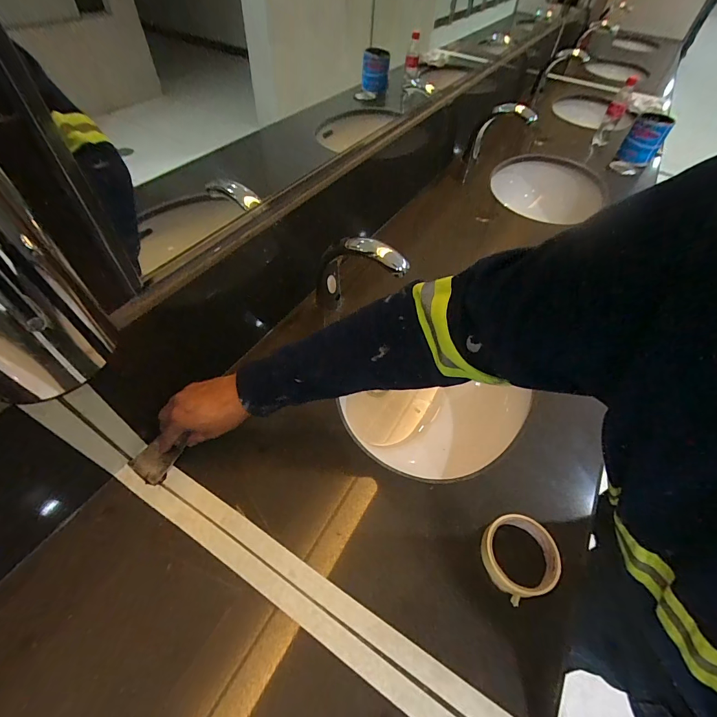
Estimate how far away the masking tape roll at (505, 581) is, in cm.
44.2
